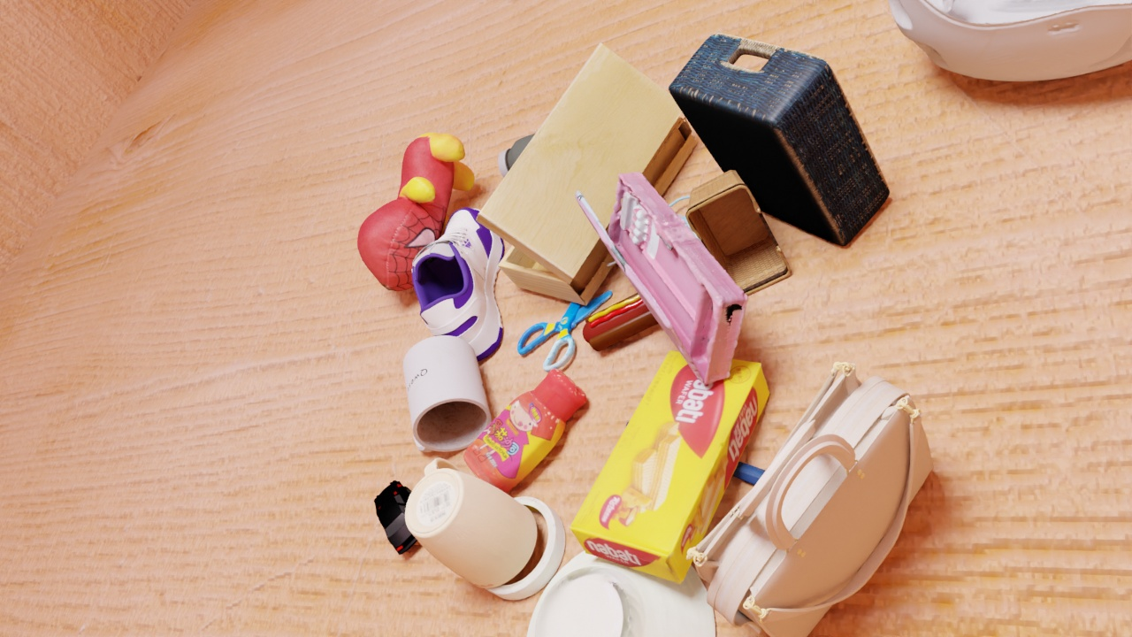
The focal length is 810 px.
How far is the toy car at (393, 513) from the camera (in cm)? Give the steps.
Edges: (392, 481), (401, 554)
Real size: about 7.8 cm
Size in pixels = sqrt((401 - 392)^2 + (554 - 481)^2) = 74 px
Depth = focal length * real size / size in pixels = 810 * 7.8 / 74 = 85.4 cm
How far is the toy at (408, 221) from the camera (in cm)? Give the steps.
Edges: (457, 137), (373, 275)
Real size: about 21.4 cm
Size in pixels = sqrt((457 - 373)^2 + (275 - 137)^2) = 162 px
Depth = focal length * real size / size in pixels = 810 * 21.4 / 162 = 107.0 cm
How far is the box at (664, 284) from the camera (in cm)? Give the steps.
Edges: (577, 192), (714, 383)
Real size: about 21.6 cm
Size in pixels = sqrt((714 - 577)^2 + (383 - 192)^2) = 235 px
Depth = focal length * real size / size in pixels = 810 * 21.6 / 235 = 74.5 cm
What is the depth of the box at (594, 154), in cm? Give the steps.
Edges: (657, 85), (515, 285)
Real size: about 27.7 cm
Size in pixels = sqrt((657 - 515)^2 + (285 - 85)^2) = 245 px
Depth = focal length * real size / size in pixels = 810 * 27.7 / 245 = 91.6 cm
